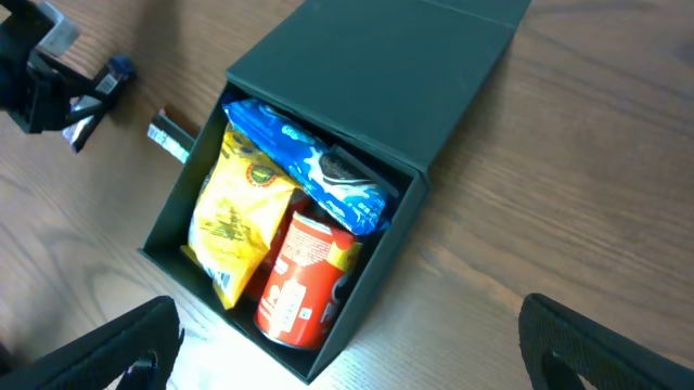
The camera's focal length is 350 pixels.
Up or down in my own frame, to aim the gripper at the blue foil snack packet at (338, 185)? down
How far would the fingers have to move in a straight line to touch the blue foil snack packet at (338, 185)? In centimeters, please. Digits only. 17.9
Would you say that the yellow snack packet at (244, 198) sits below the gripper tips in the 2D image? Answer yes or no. No.
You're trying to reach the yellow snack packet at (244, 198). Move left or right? left
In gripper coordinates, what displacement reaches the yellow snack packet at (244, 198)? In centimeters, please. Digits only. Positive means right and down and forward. [-8.5, 5.6, 19.5]
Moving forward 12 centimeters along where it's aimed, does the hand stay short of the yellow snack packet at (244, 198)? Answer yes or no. Yes.
